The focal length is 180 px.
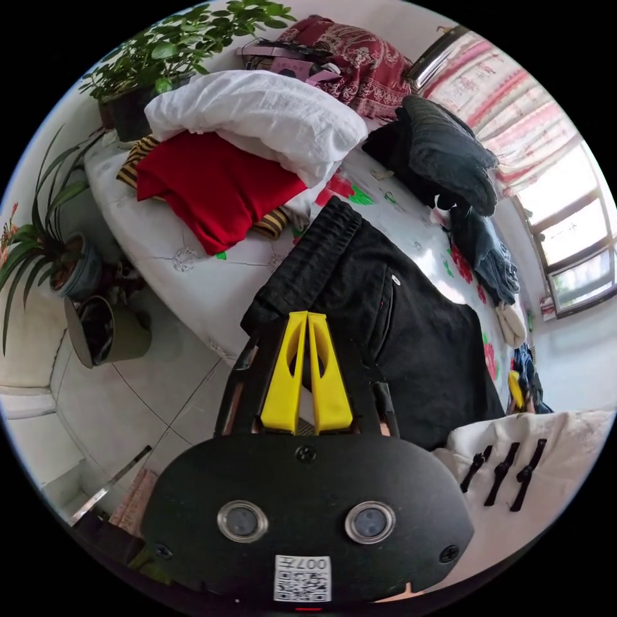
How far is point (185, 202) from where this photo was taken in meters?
0.171

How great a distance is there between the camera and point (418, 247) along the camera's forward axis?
403 mm

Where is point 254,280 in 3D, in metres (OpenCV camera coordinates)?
(-0.075, -0.043, 0.230)

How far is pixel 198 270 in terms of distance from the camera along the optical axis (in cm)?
20.7

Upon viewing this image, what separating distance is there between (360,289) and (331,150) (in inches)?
6.64

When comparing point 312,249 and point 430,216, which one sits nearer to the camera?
point 312,249

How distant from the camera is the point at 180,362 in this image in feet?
2.965

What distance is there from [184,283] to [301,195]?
0.683ft

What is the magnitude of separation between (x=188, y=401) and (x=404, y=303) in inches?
47.33

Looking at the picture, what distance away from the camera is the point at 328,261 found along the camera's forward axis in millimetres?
206

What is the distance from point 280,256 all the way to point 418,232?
0.414 metres

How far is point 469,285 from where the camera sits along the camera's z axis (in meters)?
0.495

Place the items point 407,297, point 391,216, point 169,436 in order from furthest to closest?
point 169,436 > point 391,216 > point 407,297

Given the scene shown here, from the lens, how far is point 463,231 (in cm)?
49.1

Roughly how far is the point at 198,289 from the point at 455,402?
1.682ft

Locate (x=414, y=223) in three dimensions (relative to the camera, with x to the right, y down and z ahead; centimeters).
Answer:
(29.9, -25.6, 43.1)

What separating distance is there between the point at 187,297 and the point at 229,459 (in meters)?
0.219

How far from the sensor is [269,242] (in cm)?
25.1

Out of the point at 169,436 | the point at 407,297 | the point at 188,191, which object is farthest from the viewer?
the point at 169,436

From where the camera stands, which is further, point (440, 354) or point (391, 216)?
point (391, 216)

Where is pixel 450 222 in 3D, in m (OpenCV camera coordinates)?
(0.590, -0.383, 0.564)

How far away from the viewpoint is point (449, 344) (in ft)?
1.015

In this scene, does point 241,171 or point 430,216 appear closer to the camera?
point 241,171
